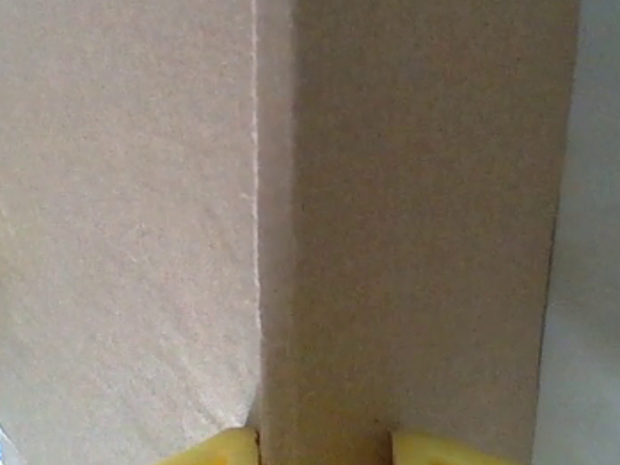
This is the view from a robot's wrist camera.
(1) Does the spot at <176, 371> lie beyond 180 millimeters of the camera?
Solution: No.
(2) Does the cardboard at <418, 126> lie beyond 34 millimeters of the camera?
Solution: Yes.
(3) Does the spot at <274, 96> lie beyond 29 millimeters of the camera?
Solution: Yes.
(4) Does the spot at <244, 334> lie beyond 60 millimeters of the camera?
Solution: Yes.
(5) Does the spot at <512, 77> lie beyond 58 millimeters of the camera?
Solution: Yes.
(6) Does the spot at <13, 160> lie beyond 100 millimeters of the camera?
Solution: Yes.
